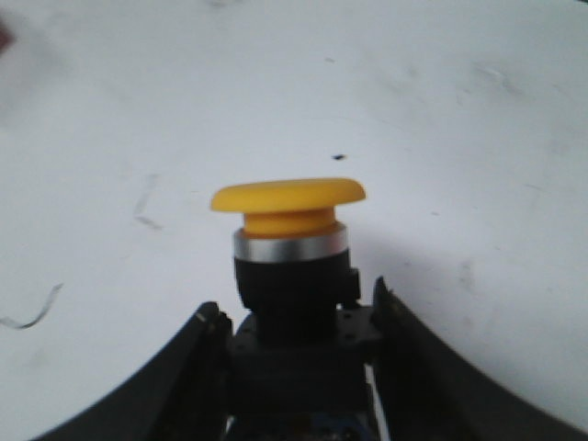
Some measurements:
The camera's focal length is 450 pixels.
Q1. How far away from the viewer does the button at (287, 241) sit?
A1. approximately 98 millimeters

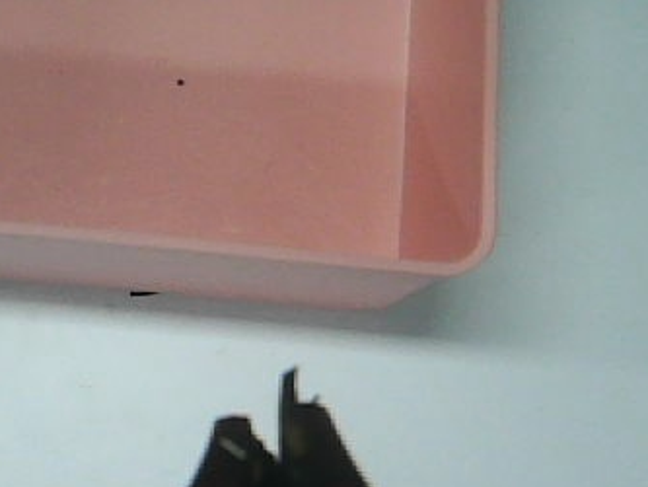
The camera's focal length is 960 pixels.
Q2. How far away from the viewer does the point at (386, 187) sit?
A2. approximately 378 millimeters

